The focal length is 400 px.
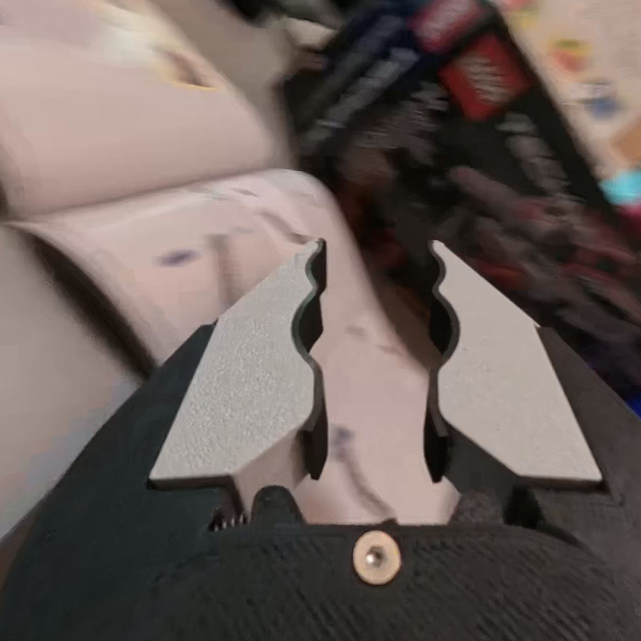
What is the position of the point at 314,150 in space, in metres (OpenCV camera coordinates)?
(-0.002, -0.105, 0.238)

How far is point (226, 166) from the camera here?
7.23 inches

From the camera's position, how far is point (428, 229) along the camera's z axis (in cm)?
23.4

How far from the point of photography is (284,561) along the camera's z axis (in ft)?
0.177

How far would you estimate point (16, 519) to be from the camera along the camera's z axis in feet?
0.336

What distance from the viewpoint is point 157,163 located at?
0.504 ft

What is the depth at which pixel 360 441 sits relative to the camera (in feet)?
0.600

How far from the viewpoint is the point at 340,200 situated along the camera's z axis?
0.794 ft

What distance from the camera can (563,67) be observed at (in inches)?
10.72

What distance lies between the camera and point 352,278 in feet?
0.712

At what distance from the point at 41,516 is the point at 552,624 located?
0.226ft

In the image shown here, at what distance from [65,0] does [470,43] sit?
6.87 inches

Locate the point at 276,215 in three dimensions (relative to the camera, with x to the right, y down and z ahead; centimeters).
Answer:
(-1.8, -4.9, 18.4)

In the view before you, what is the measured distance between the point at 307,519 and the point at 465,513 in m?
0.101

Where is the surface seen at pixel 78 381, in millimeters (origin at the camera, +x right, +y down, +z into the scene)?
(-63, 15, 120)
